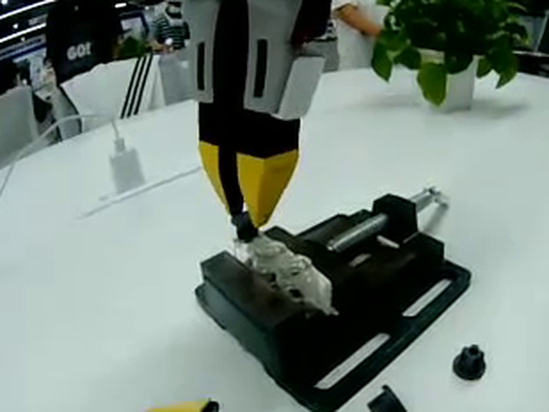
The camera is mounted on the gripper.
Figure out whether the vise at pixel [343, 306] or the surface at [434, 36] is nearer the camera.
Answer: the vise at pixel [343, 306]
Figure out whether the potted plant at pixel [457, 38] or the surface at [292, 107] is nearer the camera.
Answer: the surface at [292, 107]
Figure out whether the surface at [349, 2] or the surface at [132, 25] is nearer the camera.
Answer: the surface at [349, 2]
